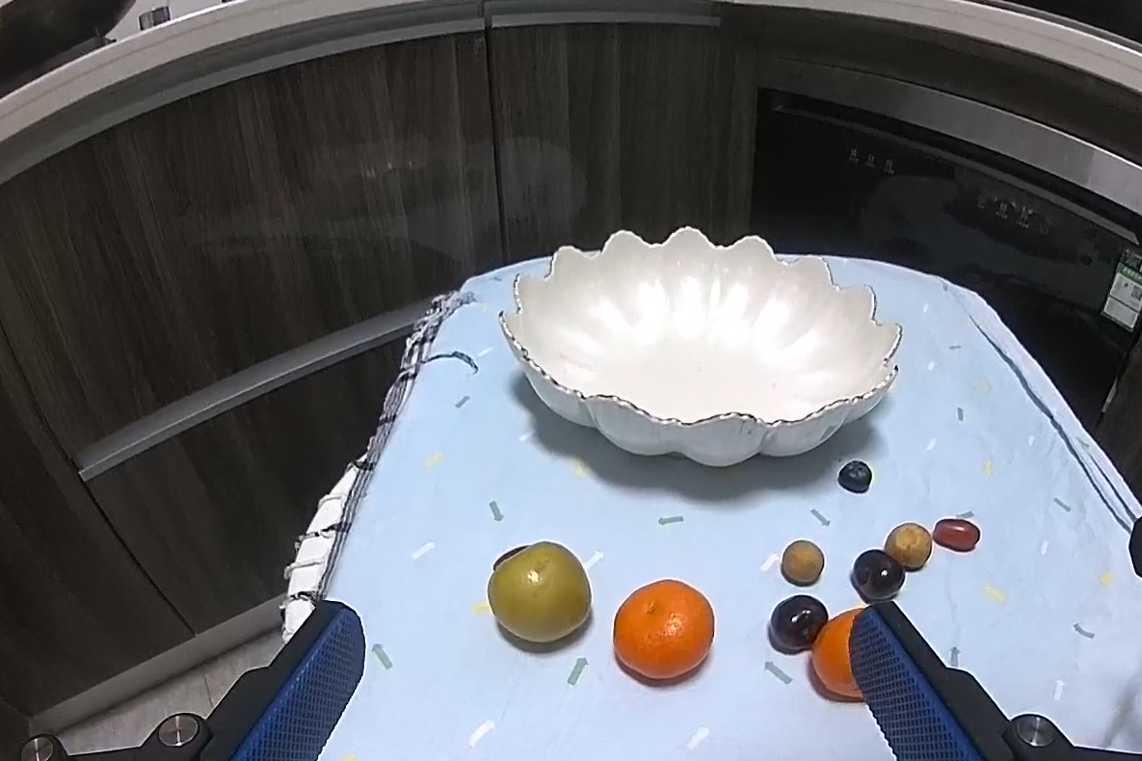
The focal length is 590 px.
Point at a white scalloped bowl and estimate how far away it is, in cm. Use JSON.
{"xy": [686, 345], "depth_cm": 48.7}
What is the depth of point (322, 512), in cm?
35.3
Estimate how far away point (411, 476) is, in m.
0.368
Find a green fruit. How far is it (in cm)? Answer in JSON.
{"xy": [542, 592], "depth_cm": 25.8}
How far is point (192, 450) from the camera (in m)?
0.563
